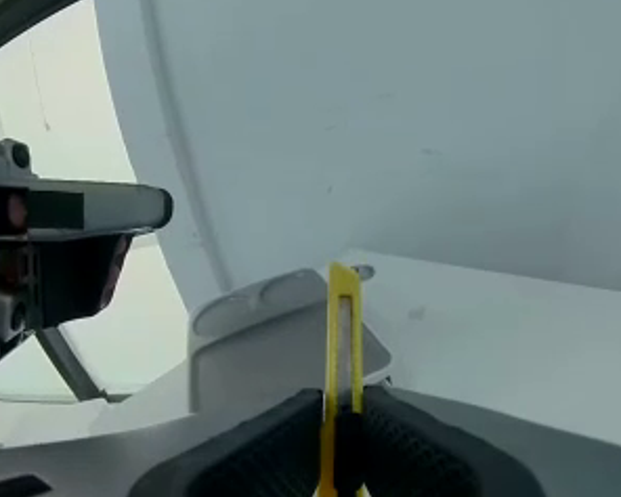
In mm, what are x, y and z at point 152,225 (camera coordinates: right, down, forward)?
(-91, -12, 174)

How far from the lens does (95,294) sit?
0.195 meters

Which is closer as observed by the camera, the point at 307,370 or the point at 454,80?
the point at 307,370

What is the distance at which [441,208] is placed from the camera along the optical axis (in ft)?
2.303

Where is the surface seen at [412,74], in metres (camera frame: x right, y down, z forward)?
(0.209, -0.370, 0.591)

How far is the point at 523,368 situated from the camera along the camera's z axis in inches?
12.33

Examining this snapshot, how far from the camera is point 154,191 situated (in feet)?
0.567

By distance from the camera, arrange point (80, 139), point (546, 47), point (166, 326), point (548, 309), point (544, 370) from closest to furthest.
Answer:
point (544, 370)
point (548, 309)
point (546, 47)
point (80, 139)
point (166, 326)

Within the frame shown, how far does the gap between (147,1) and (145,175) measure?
0.375 meters

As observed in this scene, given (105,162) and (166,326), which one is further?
(166,326)

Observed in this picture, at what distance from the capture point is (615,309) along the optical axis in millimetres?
327

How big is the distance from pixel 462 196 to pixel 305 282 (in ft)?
1.511

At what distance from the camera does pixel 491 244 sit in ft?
2.399

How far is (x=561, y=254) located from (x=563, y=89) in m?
0.450

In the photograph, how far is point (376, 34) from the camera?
1.847 feet

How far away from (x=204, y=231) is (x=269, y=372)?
1.564 feet

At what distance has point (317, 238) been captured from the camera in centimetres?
73.9

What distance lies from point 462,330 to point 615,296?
0.825 feet

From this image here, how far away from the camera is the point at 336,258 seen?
755 mm

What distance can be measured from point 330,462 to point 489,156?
0.742 metres

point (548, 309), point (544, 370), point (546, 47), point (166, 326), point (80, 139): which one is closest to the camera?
point (544, 370)

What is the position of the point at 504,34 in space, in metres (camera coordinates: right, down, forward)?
(0.424, -0.481, 0.540)
